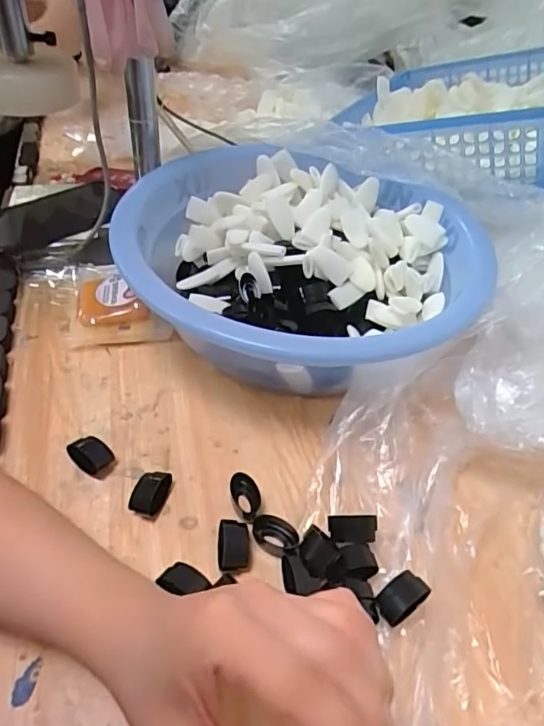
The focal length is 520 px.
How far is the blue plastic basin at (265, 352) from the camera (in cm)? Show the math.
Opposite edges: (110, 220), (481, 313)
Actual size ≈ 37.6 cm
Size in the image = √((481 - 110)² + (313 - 220)²) = 382 px
Depth = focal length · actual size / size in the image = 520 · 37.6 / 382 = 51.2 cm
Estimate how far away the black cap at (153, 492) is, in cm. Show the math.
Opposite edges: (161, 472), (141, 516)
Actual size ≈ 3.5 cm
Size in the image = √((161 - 141)² + (516 - 472)²) = 48 px
Depth = focal length · actual size / size in the image = 520 · 3.5 / 48 = 37.9 cm
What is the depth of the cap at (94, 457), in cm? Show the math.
Opposite edges: (70, 443), (104, 477)
Actual size ≈ 3.6 cm
Size in the image = √((104 - 70)² + (477 - 443)²) = 48 px
Depth = focal length · actual size / size in the image = 520 · 3.6 / 48 = 39.0 cm
